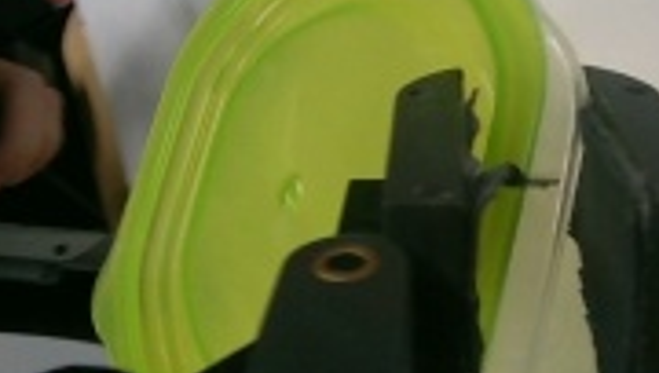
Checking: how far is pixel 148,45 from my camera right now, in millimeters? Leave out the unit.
349

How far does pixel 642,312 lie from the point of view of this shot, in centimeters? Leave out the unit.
7.5

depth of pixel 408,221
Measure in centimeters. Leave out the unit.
7.7

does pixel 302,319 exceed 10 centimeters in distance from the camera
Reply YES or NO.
NO

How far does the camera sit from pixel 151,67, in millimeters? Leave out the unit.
340

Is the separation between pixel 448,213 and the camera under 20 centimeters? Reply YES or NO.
YES

